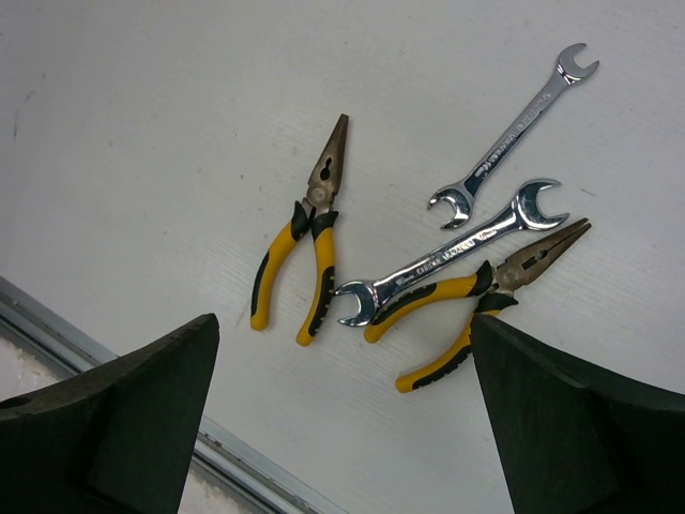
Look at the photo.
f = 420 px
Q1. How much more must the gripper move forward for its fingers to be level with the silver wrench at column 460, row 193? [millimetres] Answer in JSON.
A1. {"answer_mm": 140}

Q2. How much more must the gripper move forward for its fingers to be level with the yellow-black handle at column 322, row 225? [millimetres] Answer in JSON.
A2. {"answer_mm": 130}

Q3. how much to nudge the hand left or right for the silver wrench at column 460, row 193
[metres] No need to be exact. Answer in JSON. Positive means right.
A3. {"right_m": 0.08}

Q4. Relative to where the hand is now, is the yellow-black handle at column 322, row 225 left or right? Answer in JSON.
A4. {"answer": "left"}

